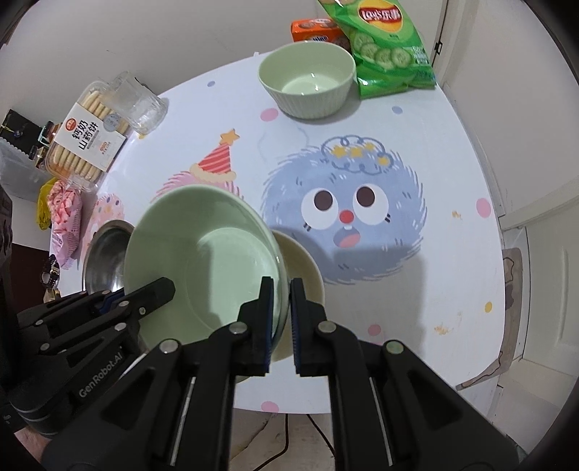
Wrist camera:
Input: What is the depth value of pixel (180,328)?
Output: 14.3 centimeters
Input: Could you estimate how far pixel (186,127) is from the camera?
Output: 31.2 centimeters
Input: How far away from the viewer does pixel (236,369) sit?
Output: 6.5 centimeters
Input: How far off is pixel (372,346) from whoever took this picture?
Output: 7.0 centimeters
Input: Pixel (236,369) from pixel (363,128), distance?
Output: 27.1 centimeters
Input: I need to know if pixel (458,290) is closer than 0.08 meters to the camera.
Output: no
